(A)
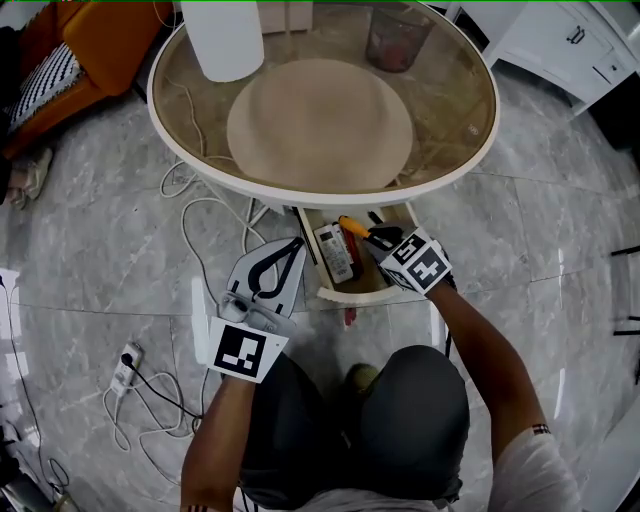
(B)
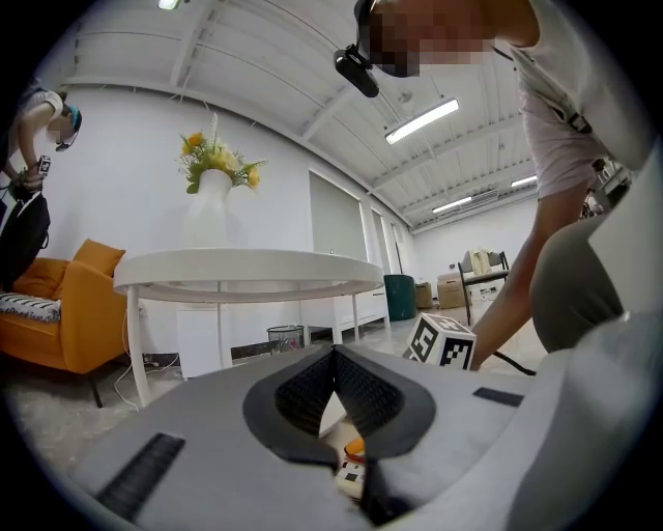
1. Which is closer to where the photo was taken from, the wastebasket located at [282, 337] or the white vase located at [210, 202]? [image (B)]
The white vase
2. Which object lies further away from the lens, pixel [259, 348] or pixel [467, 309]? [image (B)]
Pixel [467, 309]
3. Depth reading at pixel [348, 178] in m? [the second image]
3.2 meters
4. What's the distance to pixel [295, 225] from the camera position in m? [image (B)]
1.8 meters
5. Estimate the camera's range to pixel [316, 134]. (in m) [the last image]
2.1 meters
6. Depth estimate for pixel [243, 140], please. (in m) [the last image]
1.5 meters
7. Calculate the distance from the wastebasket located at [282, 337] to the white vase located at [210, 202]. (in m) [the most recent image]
0.8 meters
